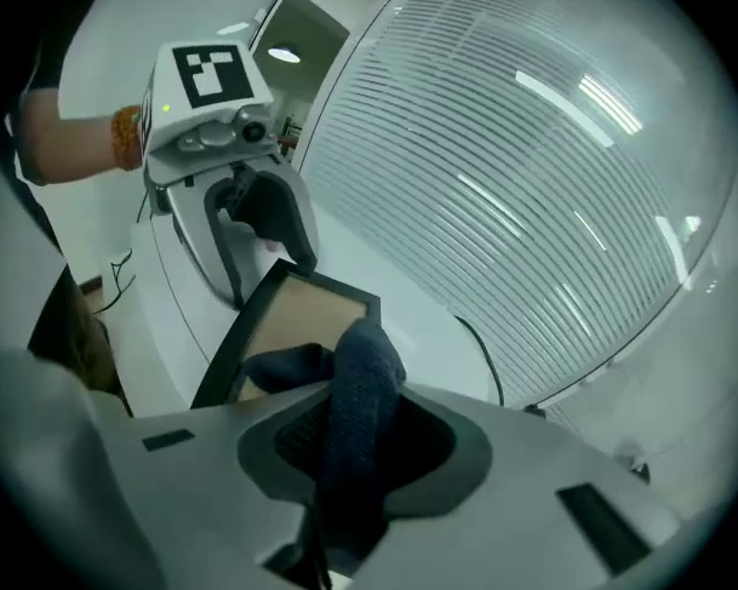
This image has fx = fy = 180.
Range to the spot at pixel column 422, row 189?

Its depth is about 38.9 centimetres.

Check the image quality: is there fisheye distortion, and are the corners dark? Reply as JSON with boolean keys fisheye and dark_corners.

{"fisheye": true, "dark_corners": true}

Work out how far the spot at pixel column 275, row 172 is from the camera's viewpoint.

Its depth is about 12.7 centimetres.

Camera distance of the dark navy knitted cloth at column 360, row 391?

Maybe 8.1 centimetres.

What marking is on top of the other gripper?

It has a square black-and-white fiducial-style marker on it.

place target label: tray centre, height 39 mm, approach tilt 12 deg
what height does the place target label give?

The label gives a height of 39 mm.

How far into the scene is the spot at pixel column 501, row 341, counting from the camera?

Looks like 42.3 centimetres.

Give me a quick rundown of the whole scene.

A wide-angle gripper view shows dark fabric held in the near jaws, above a dark-rimmed tray or frame on a white table. A second gripper is at the tray's far end, with a person's arm behind it. The background is a pale room with a large striped panel and bright ceiling lights.

